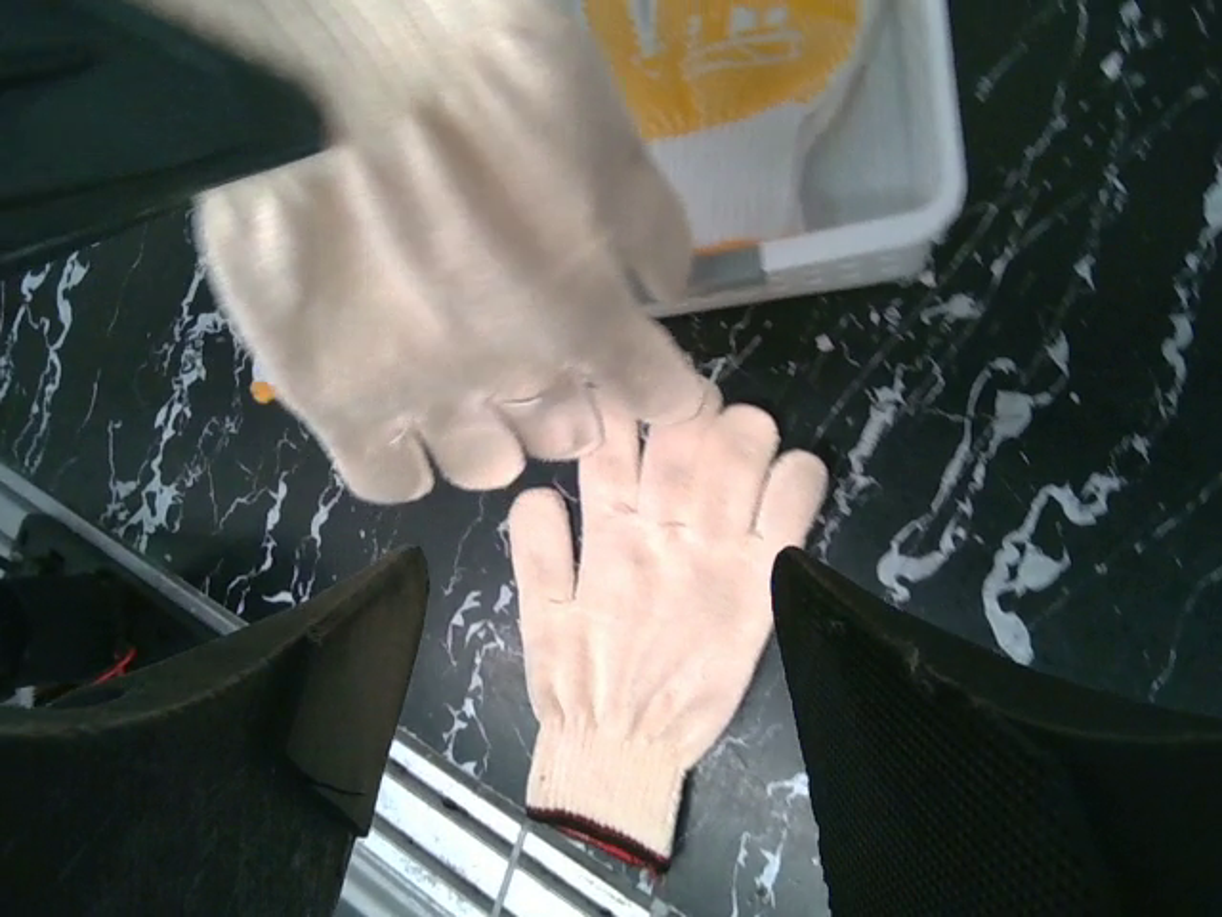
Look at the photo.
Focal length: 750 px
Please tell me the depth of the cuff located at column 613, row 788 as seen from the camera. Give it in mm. 336 millimeters
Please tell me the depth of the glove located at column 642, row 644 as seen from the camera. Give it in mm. 341 millimeters
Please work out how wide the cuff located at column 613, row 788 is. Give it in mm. 46 millimeters
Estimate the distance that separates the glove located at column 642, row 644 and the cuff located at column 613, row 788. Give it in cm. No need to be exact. 7 centimeters
